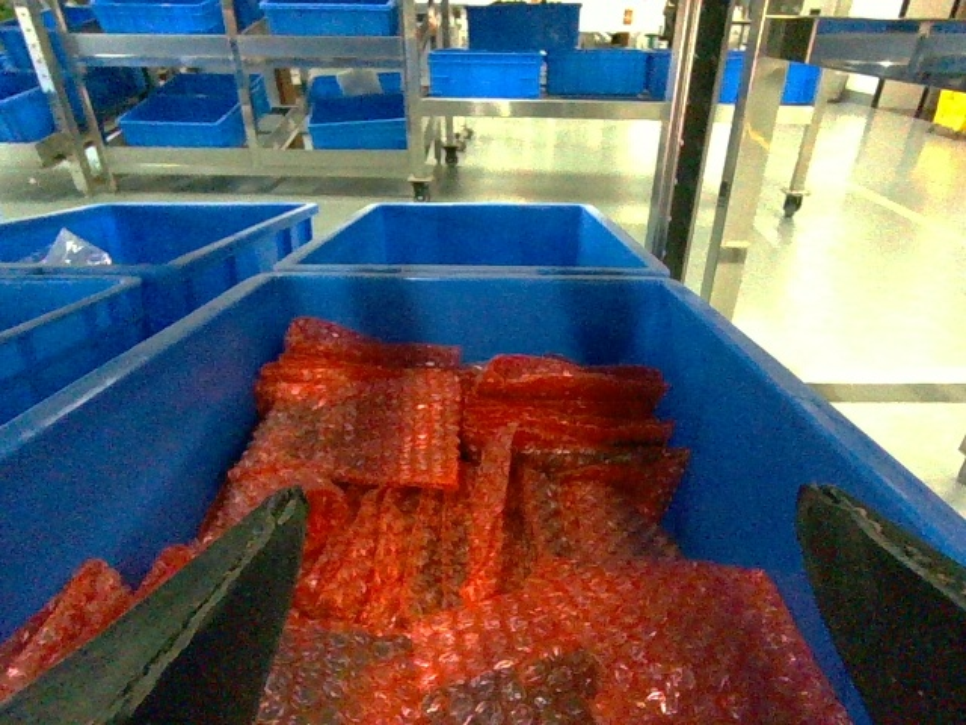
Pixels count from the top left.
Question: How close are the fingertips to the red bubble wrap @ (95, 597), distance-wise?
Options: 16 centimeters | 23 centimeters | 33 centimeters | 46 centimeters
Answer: 23 centimeters

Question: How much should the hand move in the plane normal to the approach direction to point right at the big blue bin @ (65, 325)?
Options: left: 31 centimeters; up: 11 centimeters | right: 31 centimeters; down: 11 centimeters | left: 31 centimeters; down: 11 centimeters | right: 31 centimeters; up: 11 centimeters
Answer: left: 31 centimeters; down: 11 centimeters

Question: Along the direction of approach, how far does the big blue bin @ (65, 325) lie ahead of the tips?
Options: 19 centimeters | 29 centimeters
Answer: 29 centimeters

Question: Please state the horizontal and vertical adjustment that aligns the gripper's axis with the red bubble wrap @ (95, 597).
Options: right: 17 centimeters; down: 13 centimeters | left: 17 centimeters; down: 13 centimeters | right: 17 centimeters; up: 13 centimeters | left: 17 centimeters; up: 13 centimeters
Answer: left: 17 centimeters; down: 13 centimeters

